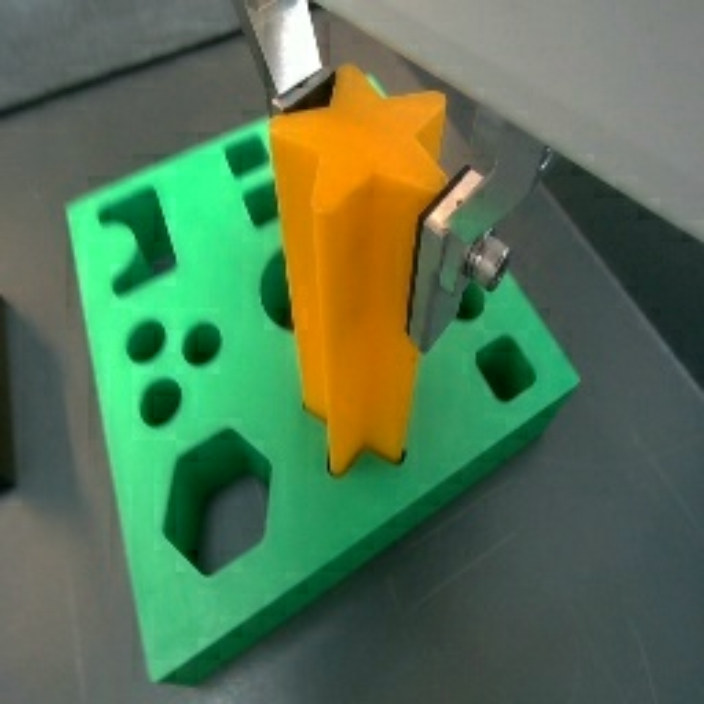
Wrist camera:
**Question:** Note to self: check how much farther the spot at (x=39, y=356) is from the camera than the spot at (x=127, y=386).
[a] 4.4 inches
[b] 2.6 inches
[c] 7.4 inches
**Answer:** b

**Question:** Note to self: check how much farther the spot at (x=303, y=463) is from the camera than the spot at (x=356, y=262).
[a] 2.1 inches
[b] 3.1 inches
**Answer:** b

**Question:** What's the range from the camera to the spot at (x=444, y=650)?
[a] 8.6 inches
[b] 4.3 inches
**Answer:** a

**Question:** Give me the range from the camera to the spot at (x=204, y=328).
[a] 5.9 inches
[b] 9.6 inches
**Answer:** b

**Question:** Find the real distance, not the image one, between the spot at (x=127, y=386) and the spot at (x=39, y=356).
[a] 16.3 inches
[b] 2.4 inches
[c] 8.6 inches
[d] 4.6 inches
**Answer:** d

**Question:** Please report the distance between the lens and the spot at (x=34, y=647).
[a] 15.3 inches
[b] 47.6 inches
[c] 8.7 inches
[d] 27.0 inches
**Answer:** c

